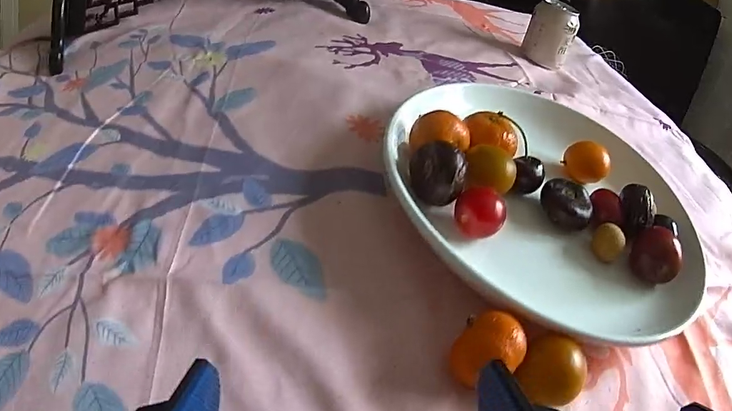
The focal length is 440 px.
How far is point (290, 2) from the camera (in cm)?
52.1
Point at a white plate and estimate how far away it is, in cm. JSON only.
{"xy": [538, 271], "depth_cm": 25.2}
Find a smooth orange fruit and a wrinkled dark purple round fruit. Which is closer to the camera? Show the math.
Smooth orange fruit: pixel (495, 336), depth ≈ 18.6 cm
Wrinkled dark purple round fruit: pixel (435, 165), depth ≈ 25.2 cm
Comparison: 18.6 < 25.2
Answer: smooth orange fruit
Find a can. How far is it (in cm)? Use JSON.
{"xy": [554, 23], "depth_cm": 46.4}
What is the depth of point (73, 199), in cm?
24.7
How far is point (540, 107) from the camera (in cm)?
35.4
